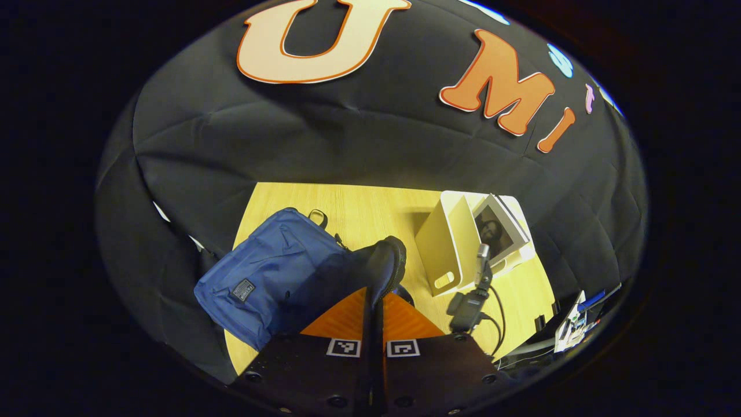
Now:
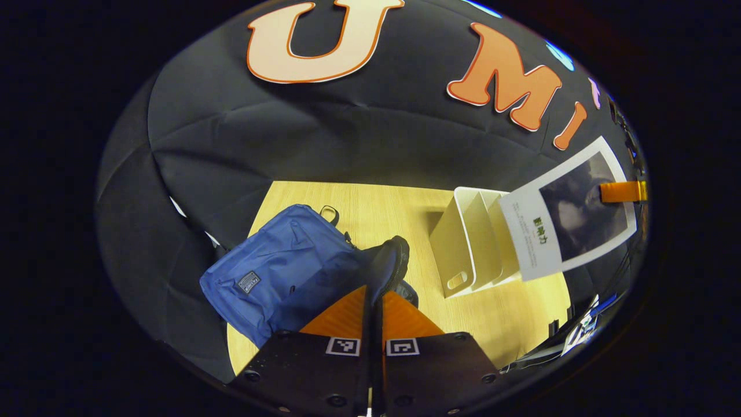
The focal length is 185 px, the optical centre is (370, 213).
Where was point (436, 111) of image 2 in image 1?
[426, 116]
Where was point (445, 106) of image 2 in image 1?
[435, 111]
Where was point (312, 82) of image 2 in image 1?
[303, 83]
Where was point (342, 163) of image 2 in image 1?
[328, 165]
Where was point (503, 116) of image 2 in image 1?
[491, 122]
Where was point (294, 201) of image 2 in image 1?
[280, 203]
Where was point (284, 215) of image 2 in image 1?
[273, 220]
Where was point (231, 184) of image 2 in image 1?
[216, 186]
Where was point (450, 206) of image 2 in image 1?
[436, 209]
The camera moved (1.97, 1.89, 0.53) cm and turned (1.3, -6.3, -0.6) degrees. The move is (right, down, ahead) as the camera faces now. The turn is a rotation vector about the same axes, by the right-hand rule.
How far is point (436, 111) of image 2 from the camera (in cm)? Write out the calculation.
Same point in image 1: (426, 116)
Lens distortion: too large to triangulate
Depth ≈ 35.5 cm
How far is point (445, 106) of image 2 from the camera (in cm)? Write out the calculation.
Same point in image 1: (435, 111)
Lens distortion: too large to triangulate
Depth ≈ 33.8 cm
